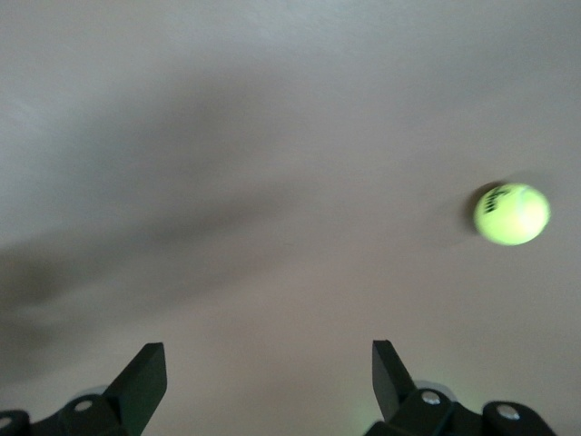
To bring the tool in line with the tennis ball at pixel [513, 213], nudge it right.
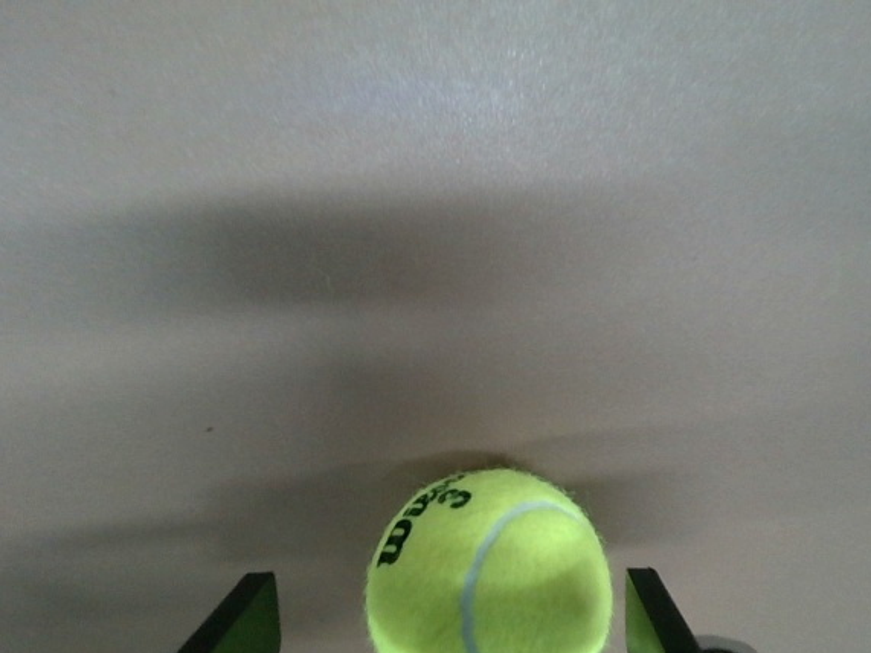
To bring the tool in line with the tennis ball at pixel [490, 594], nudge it right.
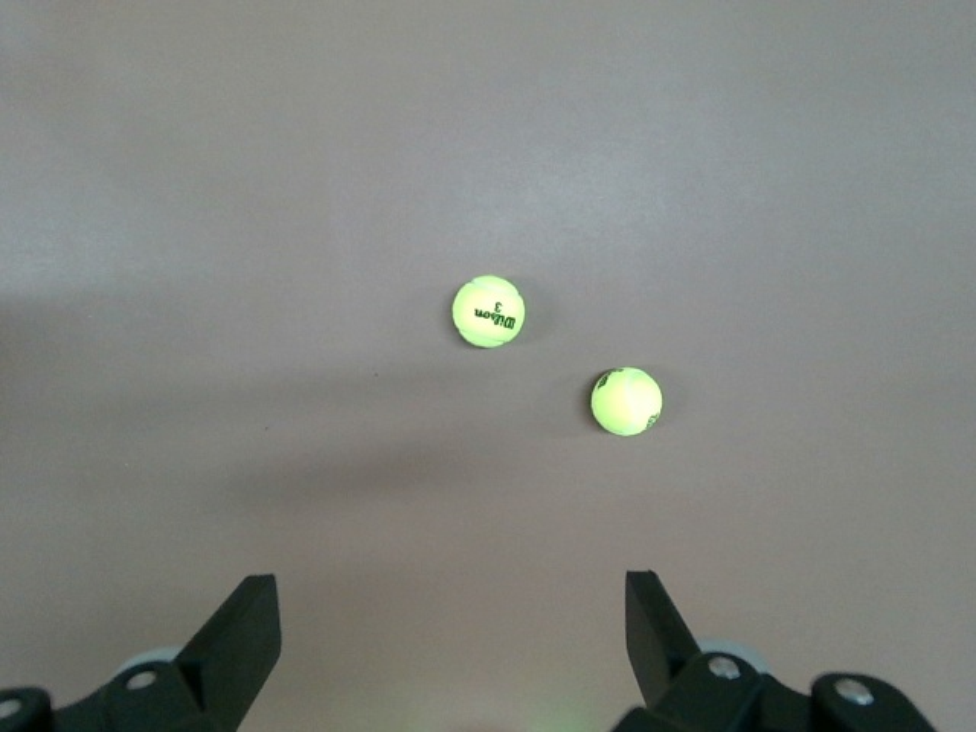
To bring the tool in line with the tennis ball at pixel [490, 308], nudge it right.
